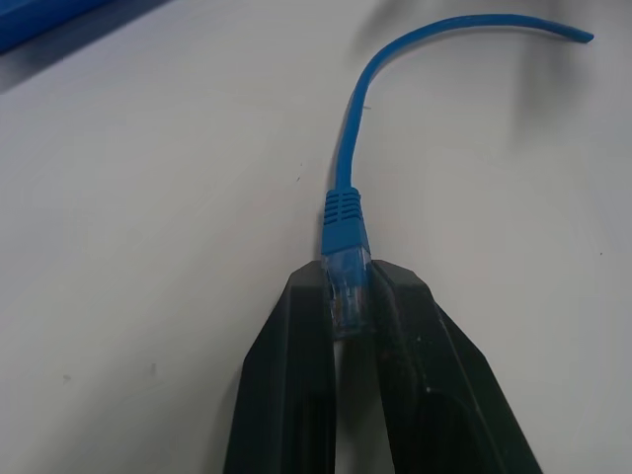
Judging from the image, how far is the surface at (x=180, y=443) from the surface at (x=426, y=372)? 5.6 centimetres
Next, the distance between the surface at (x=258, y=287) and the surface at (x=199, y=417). 3.3 centimetres
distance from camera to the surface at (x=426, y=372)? 6.1 centimetres
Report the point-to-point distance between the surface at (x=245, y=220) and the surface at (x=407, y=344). 6.3 centimetres
